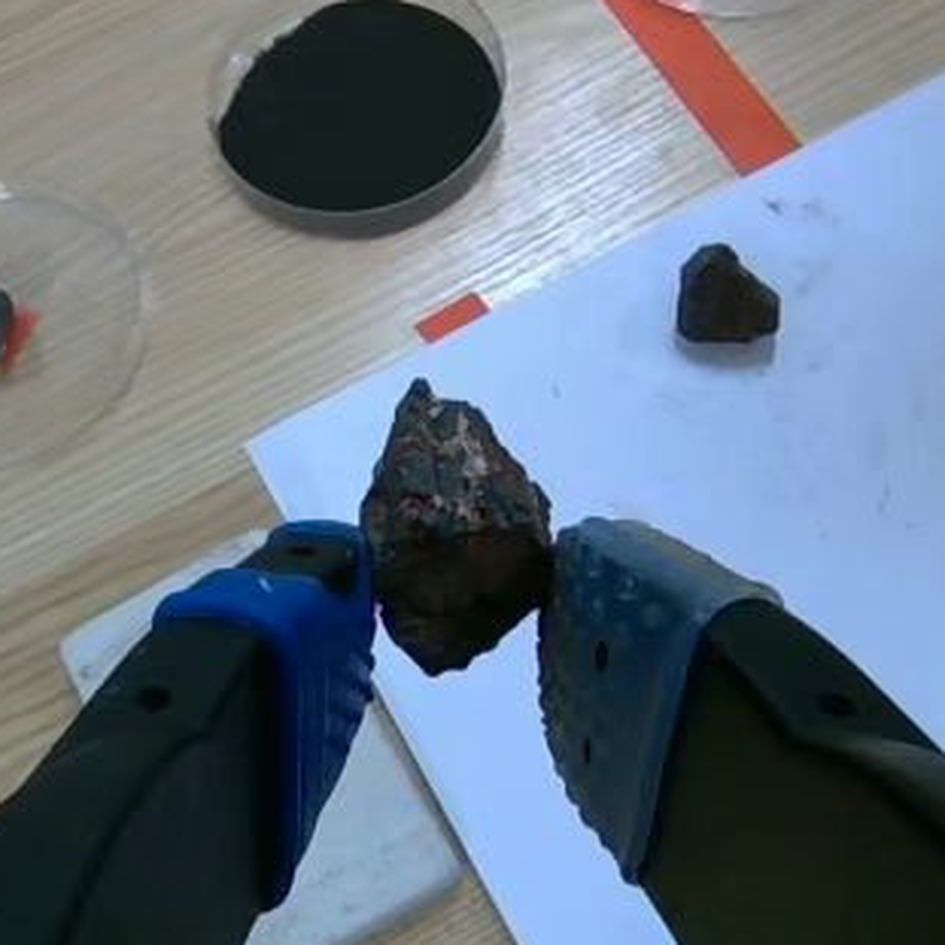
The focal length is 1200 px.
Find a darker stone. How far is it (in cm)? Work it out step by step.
Pixel: (727, 308)
Edges: (682, 293), (776, 293)
Size in the image = 776 − 682 = 94 px
Real size ≈ 2.4 cm
Depth = focal length × real size ÷ size in the image = 1200 × 2.4 ÷ 94 = 30.6 cm
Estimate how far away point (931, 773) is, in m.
0.087
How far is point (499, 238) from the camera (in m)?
0.337
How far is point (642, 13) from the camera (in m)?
0.355
